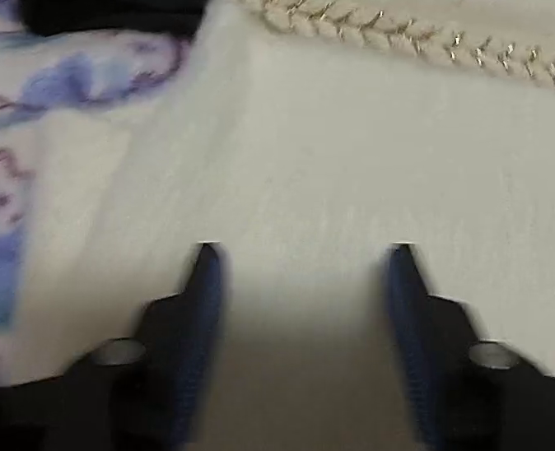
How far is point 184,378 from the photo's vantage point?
8.0cm

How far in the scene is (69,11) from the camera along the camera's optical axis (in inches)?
7.66

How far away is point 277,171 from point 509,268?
0.230 ft

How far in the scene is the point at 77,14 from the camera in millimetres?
196

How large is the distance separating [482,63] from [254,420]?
129mm

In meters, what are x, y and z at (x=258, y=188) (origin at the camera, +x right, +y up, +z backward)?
(-0.005, 0.010, -0.138)

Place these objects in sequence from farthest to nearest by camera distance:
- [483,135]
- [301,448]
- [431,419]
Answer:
[483,135]
[301,448]
[431,419]

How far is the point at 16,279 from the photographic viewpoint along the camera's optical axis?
15.0 cm

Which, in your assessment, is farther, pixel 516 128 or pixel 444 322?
pixel 516 128

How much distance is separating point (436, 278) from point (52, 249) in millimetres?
103

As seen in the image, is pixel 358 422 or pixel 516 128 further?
pixel 516 128

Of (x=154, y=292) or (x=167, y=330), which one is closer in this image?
(x=167, y=330)

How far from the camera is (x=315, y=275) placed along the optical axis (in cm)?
12.9

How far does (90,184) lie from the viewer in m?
0.136

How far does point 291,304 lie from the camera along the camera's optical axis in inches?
4.94

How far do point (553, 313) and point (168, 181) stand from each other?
11.2 cm

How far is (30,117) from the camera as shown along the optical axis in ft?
0.587

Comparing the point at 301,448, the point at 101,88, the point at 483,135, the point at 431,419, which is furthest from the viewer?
the point at 101,88

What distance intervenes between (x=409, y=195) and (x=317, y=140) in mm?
31

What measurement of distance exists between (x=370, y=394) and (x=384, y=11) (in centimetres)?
12.3

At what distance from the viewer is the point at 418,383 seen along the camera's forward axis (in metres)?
0.085

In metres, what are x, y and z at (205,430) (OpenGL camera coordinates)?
(-0.017, -0.049, -0.112)

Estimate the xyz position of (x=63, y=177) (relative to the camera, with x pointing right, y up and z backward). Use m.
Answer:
(-0.062, 0.012, -0.138)
